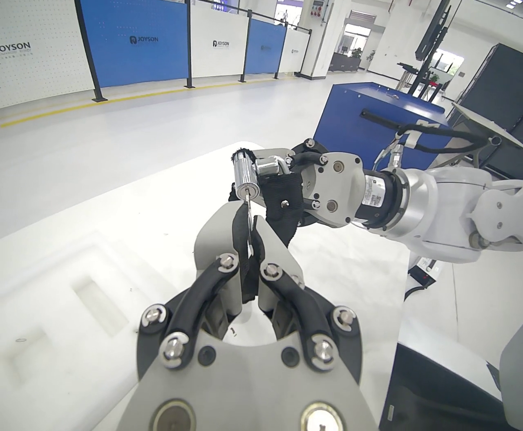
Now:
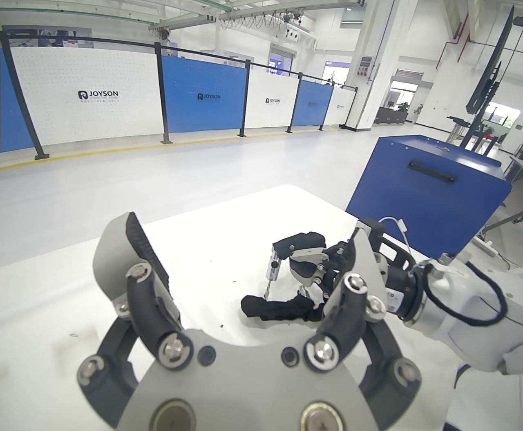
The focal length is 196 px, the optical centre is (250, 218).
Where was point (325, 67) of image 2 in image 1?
[277, 5]
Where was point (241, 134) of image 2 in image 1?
[189, 85]
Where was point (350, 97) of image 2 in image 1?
[304, 40]
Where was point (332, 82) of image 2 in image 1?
[285, 23]
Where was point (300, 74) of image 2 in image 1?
[249, 12]
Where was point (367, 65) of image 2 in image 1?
[321, 4]
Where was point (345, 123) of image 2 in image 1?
[301, 70]
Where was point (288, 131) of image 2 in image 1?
[242, 80]
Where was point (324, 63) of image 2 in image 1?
[276, 1]
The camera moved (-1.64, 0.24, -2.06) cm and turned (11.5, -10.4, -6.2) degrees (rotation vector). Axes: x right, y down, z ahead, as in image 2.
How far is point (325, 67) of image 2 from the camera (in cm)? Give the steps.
In image 1: (277, 5)
Lens distortion: too large to triangulate
Depth by eye ≈ 533.2 cm
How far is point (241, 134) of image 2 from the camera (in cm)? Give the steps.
In image 1: (189, 85)
Lens distortion: small
With the camera's turn undone = (189, 85) rotated by (-11.5, 10.4, 6.2) degrees = (241, 136)
Disparity in y = 136 − 134 = 2 px, too small to triangulate
Depth by eye ≈ 367.9 cm
